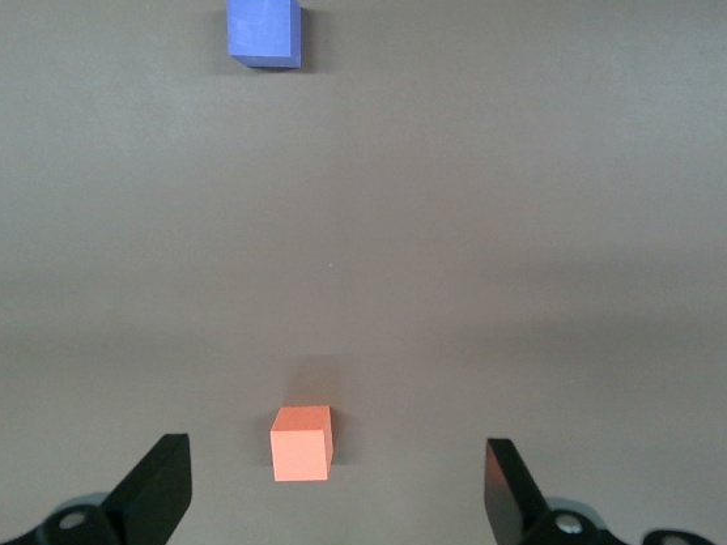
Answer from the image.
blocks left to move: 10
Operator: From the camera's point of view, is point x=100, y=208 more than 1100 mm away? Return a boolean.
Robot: False
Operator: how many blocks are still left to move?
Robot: there are 10 blocks left to move.
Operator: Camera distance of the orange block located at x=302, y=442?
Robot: Depth: 570 mm.
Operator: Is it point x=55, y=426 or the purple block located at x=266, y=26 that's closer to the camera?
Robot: That's the purple block located at x=266, y=26.
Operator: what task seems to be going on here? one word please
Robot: grasping
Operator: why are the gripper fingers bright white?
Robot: they aren't white, the gripper fingers are black.
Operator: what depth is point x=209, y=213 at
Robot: Approximately 571 mm.
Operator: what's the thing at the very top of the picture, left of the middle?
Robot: a blue block
